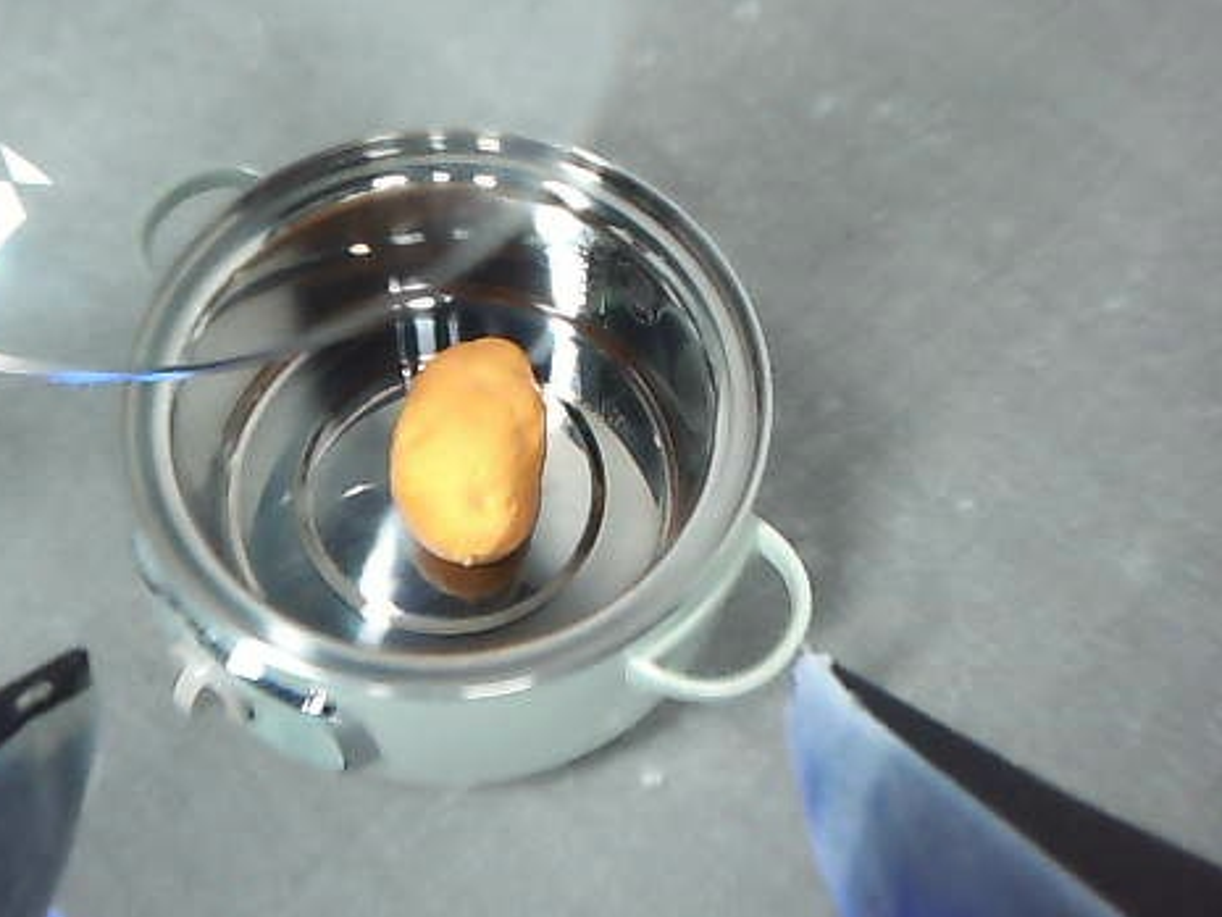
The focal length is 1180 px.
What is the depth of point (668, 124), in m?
0.66
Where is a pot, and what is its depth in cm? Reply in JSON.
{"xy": [505, 731], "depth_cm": 41.1}
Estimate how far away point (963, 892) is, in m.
0.10
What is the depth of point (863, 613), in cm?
52.1
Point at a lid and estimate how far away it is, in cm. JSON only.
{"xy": [111, 88], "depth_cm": 68.8}
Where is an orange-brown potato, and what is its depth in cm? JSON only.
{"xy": [469, 450], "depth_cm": 44.9}
